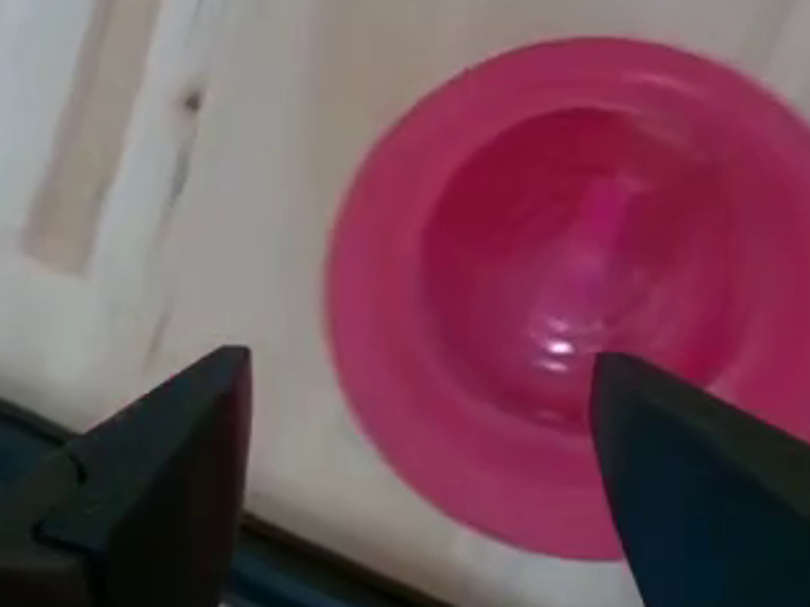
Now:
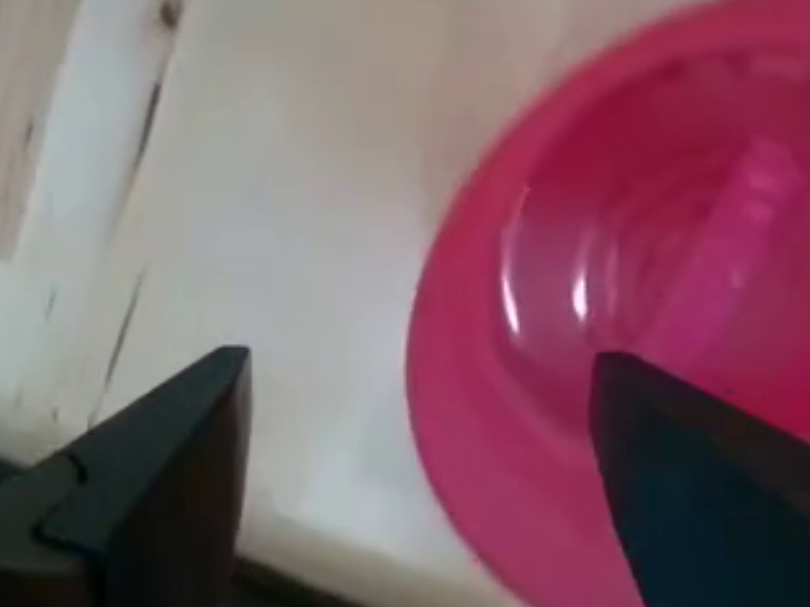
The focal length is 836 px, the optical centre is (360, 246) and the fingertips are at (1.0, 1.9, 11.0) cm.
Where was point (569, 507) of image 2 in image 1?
[507, 468]
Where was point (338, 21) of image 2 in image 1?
[305, 103]
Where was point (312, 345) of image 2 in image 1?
[292, 345]
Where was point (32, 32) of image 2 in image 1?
[105, 118]
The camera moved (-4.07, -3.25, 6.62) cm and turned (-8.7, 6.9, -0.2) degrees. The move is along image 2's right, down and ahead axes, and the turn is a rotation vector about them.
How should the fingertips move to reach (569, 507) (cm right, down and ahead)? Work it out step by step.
Same point in image 1: (507, 468)
Lens distortion: small
With the camera's turn undone = (507, 468) rotated by (8.7, -6.9, 0.2) degrees = (402, 335)
Shift in y = 335 − 507 = -172 px
Pixels from centre = 335 − 246 = 89 px
Depth = (focal length × move down − pixels from centre × move ahead) / shift = (836 × (-3.25) − 89 × 6.62) / (-172) = (-2717 − 589.18) / (-172) = -3306.18 / (-172) = 19.2 cm
Right of the camera = (x − centre x) × depth / focal length = (569 − 360) × 19.2 / 836 = 4.8 cm
Down from the camera = (y − centre y) × depth / focal length = (507 − 246) × 19.2 / 836 = 6.0 cm
From the fingertips = (right, down, depth) − fingertips = (4.8, 6.0, 19.2) − (1.0, 1.9, 11.0) = (3.8, 4.1, 8.2) cm
Is that point where the fingertips would close? no
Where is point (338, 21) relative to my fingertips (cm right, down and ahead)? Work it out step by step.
Same point in image 1: (305, 103)
Lens distortion: small
With the camera's turn undone = (305, 103) rotated by (8.7, -6.9, 0.2) degrees = (199, -36)
Shift in x = 199 − 338 = -139 px
Pixels from centre = 199 − 360 = -161 px
Depth = (focal length × move right − pixels from centre × move ahead) / shift = (836 × (-4.07) − (-161) × 6.62) / (-139) = (-3402.52 − (-1065.82)) / (-139) = -2336.7 / (-139) = 16.8 cm
Right of the camera = (x − centre x) × depth / focal length = (338 − 360) × 16.8 / 836 = -0.4 cm
Down from the camera = (y − centre y) × depth / focal length = (21 − 246) × 16.8 / 836 = -4.5 cm
From the fingertips = (right, down, depth) − fingertips = (-0.4, -4.5, 16.8) − (1.0, 1.9, 11.0) = (-1.4, -6.4, 5.8) cm
Is that point where the fingertips would close? no
